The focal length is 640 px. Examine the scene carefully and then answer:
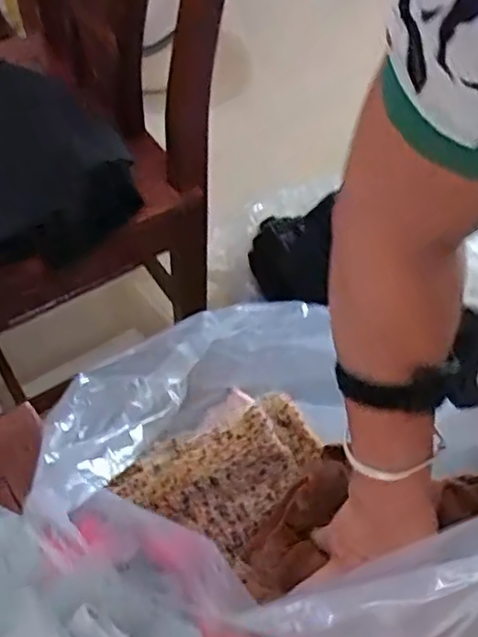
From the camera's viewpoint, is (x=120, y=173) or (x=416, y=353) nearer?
(x=416, y=353)

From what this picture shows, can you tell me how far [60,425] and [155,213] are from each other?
0.37m

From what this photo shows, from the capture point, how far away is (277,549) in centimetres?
55.2

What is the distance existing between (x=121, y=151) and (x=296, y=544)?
0.53m

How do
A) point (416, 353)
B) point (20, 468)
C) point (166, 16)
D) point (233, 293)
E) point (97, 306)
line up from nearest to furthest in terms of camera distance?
point (416, 353) < point (20, 468) < point (166, 16) < point (233, 293) < point (97, 306)

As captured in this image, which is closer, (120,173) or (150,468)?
(150,468)

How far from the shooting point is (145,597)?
1.158 ft

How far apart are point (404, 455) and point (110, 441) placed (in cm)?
23.3

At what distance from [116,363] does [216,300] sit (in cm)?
45.9

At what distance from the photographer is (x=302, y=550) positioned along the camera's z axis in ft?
1.79

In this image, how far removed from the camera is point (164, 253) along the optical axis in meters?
0.90

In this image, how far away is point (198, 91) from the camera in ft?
2.48

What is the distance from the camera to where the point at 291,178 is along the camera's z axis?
1224mm

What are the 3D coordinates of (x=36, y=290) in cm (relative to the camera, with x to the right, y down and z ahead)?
(-25.7, -3.3, 78.9)

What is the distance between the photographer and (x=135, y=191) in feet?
2.67

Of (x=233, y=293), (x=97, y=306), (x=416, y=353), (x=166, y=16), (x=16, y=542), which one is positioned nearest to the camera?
(x=16, y=542)

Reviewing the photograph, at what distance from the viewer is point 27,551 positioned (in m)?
0.37

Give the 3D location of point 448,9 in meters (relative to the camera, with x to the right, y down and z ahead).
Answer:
(0.080, -0.118, 0.274)

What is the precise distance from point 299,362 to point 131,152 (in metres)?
0.38

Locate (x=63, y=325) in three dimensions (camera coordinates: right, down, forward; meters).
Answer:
(-0.327, 0.016, 1.157)

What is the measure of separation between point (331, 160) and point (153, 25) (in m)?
0.51

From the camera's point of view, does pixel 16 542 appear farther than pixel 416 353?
No

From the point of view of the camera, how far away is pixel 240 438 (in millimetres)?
626
